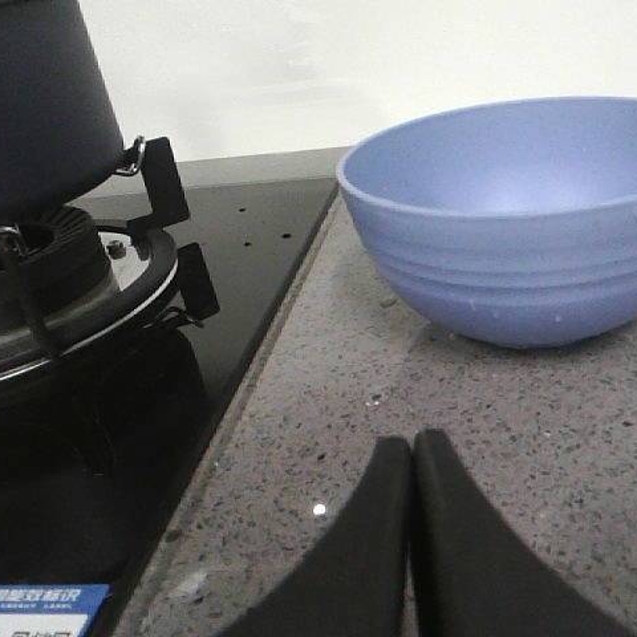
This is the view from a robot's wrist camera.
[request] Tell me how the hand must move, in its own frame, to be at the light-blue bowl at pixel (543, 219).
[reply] It's 3.7 centimeters right, 2.8 centimeters up and 8.6 centimeters forward.
